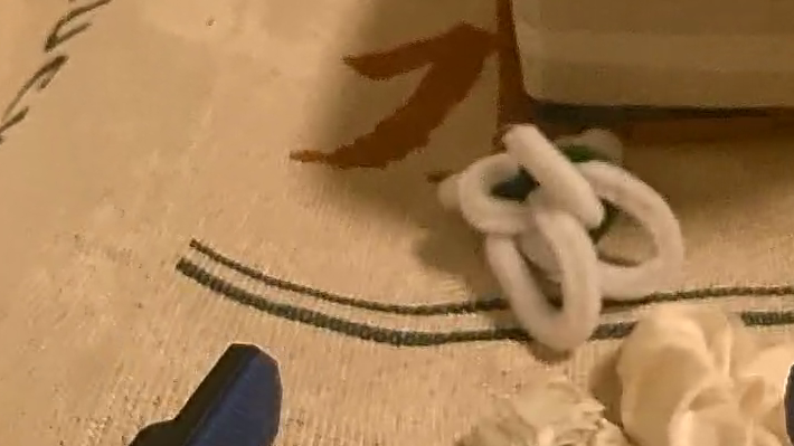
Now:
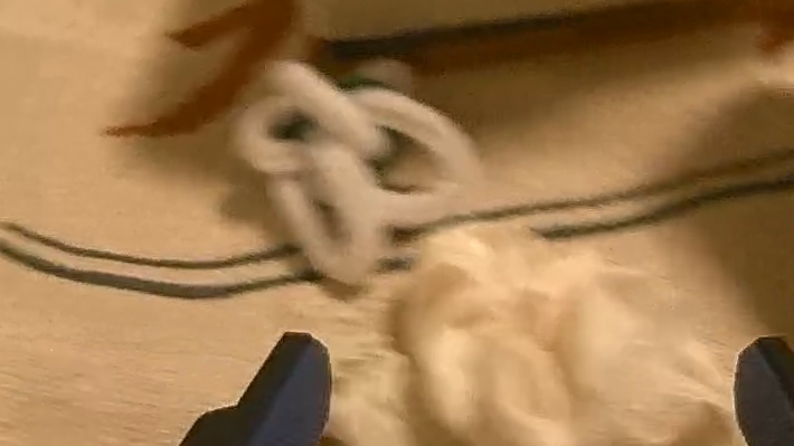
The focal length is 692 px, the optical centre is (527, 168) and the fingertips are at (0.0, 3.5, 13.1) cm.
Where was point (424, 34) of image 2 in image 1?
[637, 109]
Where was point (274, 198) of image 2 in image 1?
[488, 255]
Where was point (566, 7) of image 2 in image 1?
[772, 104]
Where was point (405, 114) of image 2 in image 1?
[621, 188]
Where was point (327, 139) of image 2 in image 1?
[553, 206]
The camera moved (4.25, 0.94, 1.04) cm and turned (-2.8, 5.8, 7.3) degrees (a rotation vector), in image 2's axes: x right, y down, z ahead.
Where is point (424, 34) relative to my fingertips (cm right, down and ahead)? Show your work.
In image 1: (637, 109)
Lens distortion: small
Corrected for the turn = (637, 109) rotated by (2.8, -5.8, -7.3) degrees = (556, 67)
Shift in x = 556 - 424 = 132 px
Pixels from centre = 556 - 527 = 29 px
Depth = (focal length × move right - pixels from centre × move ahead) / shift = (692 × 4.25 - 29 × 1.04) / 132 = (2941 - 30.16) / 132 = 2910.84 / 132 = 22.1 cm
Right of the camera = (x - centre x) × depth / focal length = (424 - 527) × 22.1 / 692 = -3.3 cm
Down from the camera = (y - centre y) × depth / focal length = (34 - 168) × 22.1 / 692 = -4.3 cm
Offset = (right, down, depth) - fingertips = (-3.3, -4.3, 22.1) - (0.0, 3.5, 13.1) = (-3.3, -7.8, 9.0) cm
Between the fingers? no
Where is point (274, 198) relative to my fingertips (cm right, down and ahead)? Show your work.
In image 1: (488, 255)
Lens distortion: too large to triangulate
Depth ≈ 20.4 cm
Right of the camera ≈ -7.8 cm
Down from the camera ≈ 0.9 cm
Offset = (right, down, depth) - fingertips = (-7.8, 0.9, 20.4) - (0.0, 3.5, 13.1) = (-7.8, -2.6, 7.3) cm
Between the fingers? no
